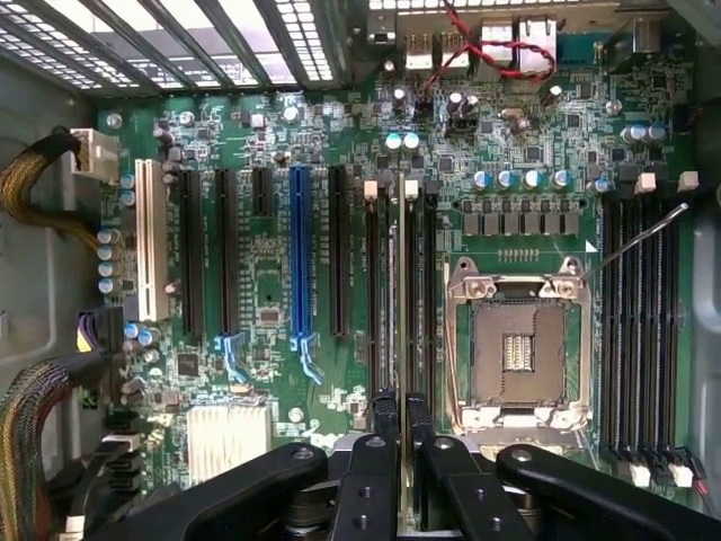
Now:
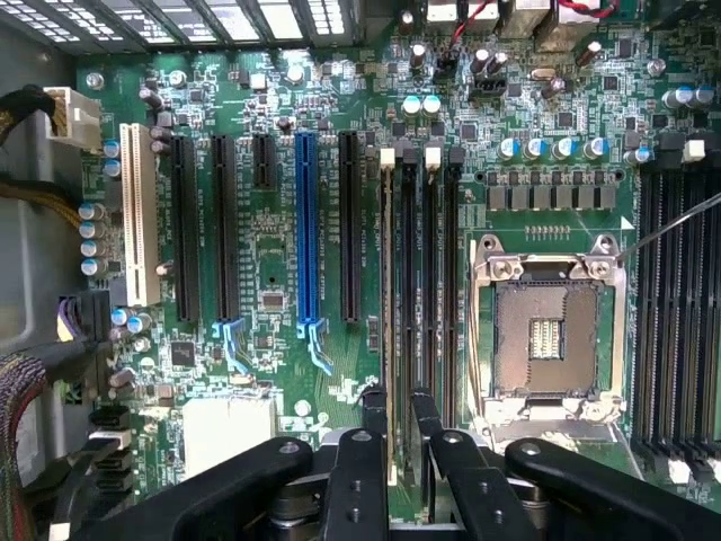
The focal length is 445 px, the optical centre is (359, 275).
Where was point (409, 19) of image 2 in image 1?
[390, 67]
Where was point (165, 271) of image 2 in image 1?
[173, 289]
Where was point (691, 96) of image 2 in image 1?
[644, 133]
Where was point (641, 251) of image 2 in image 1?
[604, 272]
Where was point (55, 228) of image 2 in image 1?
[77, 251]
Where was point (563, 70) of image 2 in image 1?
[530, 109]
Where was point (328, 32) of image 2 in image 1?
[318, 78]
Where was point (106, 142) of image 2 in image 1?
[123, 175]
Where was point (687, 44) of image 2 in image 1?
[641, 86]
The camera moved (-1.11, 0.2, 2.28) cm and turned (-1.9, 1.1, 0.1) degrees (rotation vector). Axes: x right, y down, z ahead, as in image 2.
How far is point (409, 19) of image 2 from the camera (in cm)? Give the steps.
In image 1: (390, 67)
Lens distortion: small
Without the rotation = (390, 67) rotated by (1.9, -1.1, -0.1) degrees = (381, 49)
Shift in y = 49 - 19 = 30 px
Pixels from centre = 49 - 275 = -226 px
Depth = (focal length * move down - pixels from centre * move ahead) / shift = (445 * 0.2 - (-226) * 2.28) / 30 = (89 - (-515.28)) / 30 = 604.28 / 30 = 20.1 cm
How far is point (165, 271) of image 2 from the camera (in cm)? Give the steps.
In image 1: (173, 289)
Lens distortion: small
Without the rotation = (173, 289) rotated by (1.9, -1.1, -0.1) degrees = (163, 275)
Shift in y = 275 - 271 = 4 px, too small to triangulate
Depth ≈ 21.3 cm
